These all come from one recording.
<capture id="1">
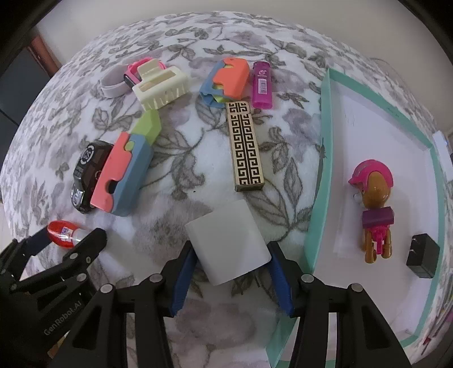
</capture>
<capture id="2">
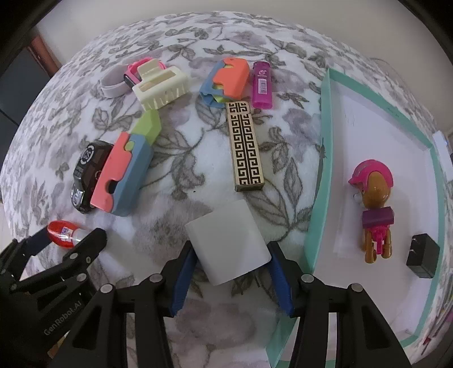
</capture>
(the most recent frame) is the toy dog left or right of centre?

Right

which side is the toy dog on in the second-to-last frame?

Right

